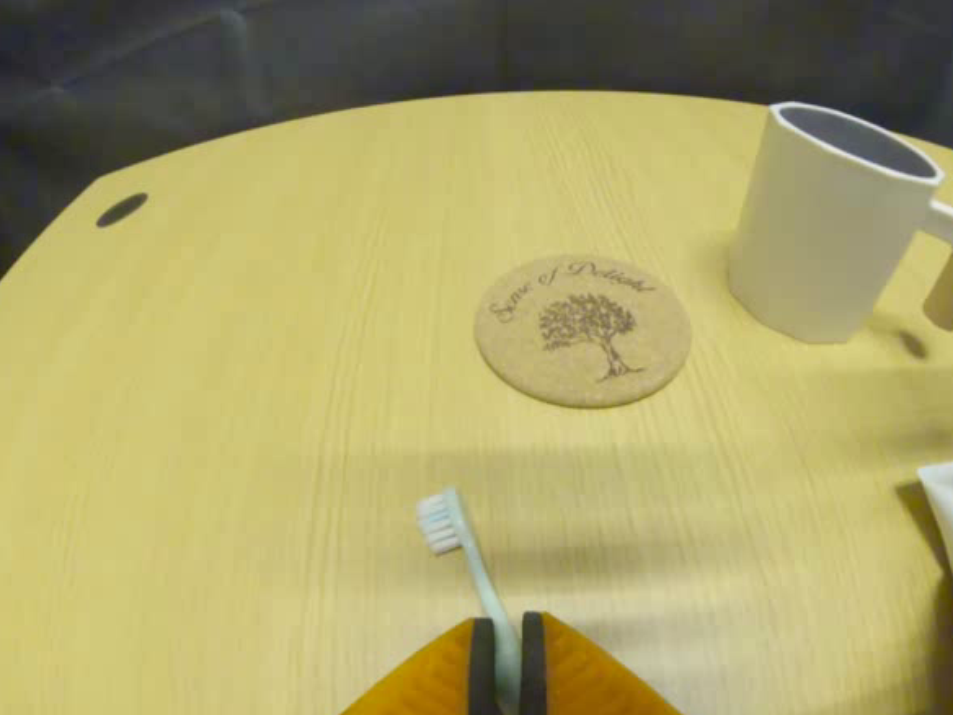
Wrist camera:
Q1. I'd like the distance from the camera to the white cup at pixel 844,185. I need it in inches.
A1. Estimated at 6.1 inches.

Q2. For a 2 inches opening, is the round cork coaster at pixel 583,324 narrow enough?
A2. no

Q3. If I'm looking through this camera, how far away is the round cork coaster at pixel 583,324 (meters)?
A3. It's roughly 0.228 meters from the lens.

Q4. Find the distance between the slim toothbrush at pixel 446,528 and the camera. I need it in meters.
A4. That's 0.176 meters.

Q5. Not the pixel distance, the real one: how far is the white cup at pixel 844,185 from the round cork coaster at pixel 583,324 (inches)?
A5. Around 5.3 inches, point to point.

